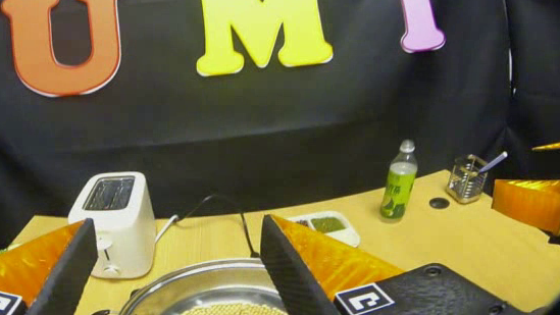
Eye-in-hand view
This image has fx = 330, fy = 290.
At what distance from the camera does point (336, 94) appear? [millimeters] 801
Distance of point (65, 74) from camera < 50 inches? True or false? True
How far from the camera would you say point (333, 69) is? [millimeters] 772
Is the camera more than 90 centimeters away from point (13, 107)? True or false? False
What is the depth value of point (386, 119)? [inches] 34.5
